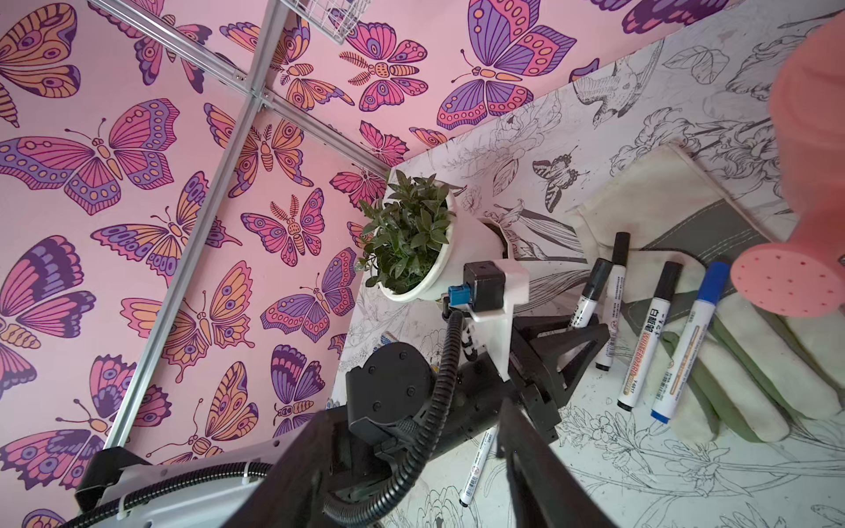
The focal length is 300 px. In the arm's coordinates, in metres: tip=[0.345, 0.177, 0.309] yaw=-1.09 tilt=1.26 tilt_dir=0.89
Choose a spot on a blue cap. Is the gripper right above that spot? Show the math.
Blue cap: at (717, 273)
Spot straight below the gripper: (681, 450)
Gap right in the image ~ 0.080 m
Gap up in the image ~ 0.117 m
Image right, in the arm's axes = (cos(yaw), sin(yaw)) = (cos(-1.09), sin(-1.09)) = (0.462, -0.887)
Image up, in the arm's axes = (-sin(yaw), cos(yaw)) = (0.887, 0.462)
Move = gap right * image right + gap up * image up = 0.080 * (0.462, -0.887) + 0.117 * (0.887, 0.462) = (0.141, -0.017) m
Target = tip + move = (0.345, 0.177) + (0.141, -0.017) = (0.486, 0.160) m
Length of the move = sqrt(0.141**2 + (-0.017)**2) = 0.142 m
Lined up (within 0.02 m)? 0.142 >= 0.02, so no
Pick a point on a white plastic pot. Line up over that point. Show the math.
White plastic pot: at (473, 244)
Spot straight below the gripper: (681, 450)
Gap right in the image ~ -0.114 m
Gap up in the image ~ 0.223 m
Image right, in the arm's axes = (cos(yaw), sin(yaw)) = (cos(-1.09), sin(-1.09)) = (0.462, -0.887)
Image up, in the arm's axes = (-sin(yaw), cos(yaw)) = (0.887, 0.462)
Move = gap right * image right + gap up * image up = -0.114 * (0.462, -0.887) + 0.223 * (0.887, 0.462) = (0.145, 0.204) m
Target = tip + move = (0.345, 0.177) + (0.145, 0.204) = (0.490, 0.381) m
Length of the move = sqrt(0.145**2 + 0.204**2) = 0.250 m
Lined up already (within 0.02 m)? 0.250 >= 0.02, so no
